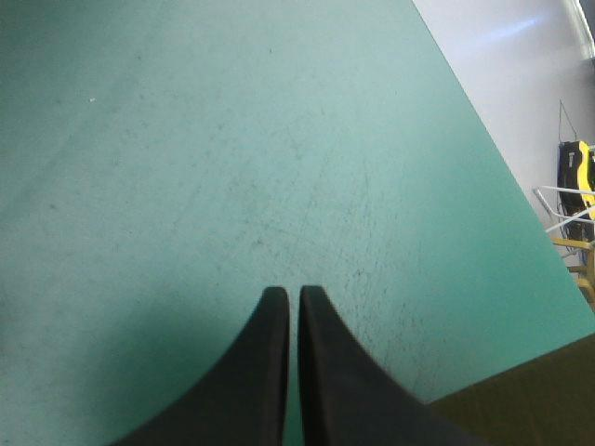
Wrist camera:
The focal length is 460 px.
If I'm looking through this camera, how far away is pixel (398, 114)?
The camera sees pixel (398, 114) at a depth of 46.7 cm.
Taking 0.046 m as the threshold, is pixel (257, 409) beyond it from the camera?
yes
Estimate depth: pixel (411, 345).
In camera coordinates, pixel (411, 345) has a depth of 40.9 cm.
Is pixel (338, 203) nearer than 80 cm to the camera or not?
yes
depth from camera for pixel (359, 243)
Pixel (359, 243) sits 39.3 cm from the camera.
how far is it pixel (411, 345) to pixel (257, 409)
Straight-line distance, pixel (411, 345) to pixel (257, 409): 37.3 cm.
